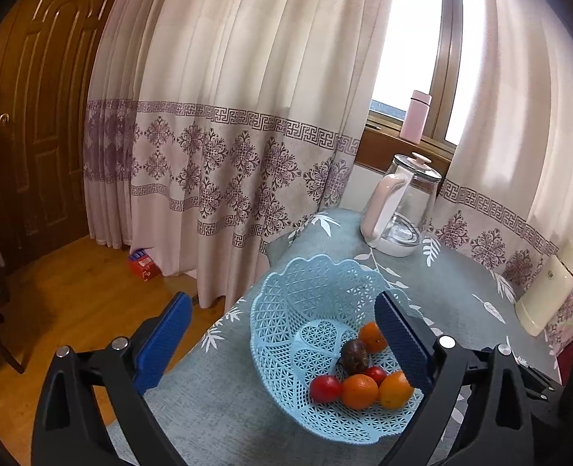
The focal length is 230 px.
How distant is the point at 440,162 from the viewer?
0.531 metres

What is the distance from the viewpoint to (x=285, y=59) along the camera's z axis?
53.3 centimetres

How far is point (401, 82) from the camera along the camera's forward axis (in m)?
0.617

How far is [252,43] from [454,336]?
0.861 m

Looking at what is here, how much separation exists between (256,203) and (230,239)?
0.203m

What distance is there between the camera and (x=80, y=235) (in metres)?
1.165

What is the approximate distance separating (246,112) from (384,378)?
72.9cm

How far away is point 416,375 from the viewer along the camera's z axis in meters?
0.065

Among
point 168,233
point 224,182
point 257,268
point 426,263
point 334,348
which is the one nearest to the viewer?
point 334,348

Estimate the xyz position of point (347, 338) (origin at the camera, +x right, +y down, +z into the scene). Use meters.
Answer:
(0.074, 0.127, 0.255)

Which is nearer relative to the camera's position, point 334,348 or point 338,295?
point 334,348

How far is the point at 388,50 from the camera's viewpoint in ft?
1.896

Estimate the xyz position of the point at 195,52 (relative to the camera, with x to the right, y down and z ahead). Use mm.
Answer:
(-329, -657, 614)

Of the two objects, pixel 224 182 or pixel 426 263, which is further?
pixel 224 182

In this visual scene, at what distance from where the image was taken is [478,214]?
511 millimetres

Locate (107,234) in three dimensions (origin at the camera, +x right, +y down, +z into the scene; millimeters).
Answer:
(-1110, 14, 1134)

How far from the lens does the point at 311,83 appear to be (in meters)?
0.537

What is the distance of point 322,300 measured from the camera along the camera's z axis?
0.913ft

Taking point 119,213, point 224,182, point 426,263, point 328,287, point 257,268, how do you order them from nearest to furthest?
point 328,287
point 426,263
point 224,182
point 257,268
point 119,213

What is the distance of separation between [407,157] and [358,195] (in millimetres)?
272

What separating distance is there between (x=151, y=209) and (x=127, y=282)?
0.436 meters

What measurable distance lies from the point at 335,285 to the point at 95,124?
1.337 metres

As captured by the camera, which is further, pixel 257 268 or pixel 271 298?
pixel 257 268
